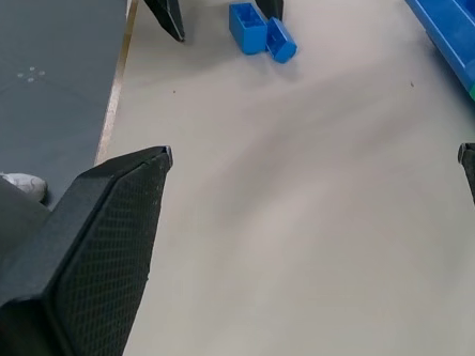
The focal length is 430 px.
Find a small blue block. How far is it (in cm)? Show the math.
Location: (247, 25)
Edge pixels: (248, 3), (248, 53)
Apparent span = 53 - 3 = 50 px
Physical span: about 3.3 cm
Distance = focal length * physical span / apparent span = 430 * 3.3 / 50 = 28.4 cm
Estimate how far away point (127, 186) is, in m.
0.076
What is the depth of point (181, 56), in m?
0.266
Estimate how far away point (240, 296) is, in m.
0.164
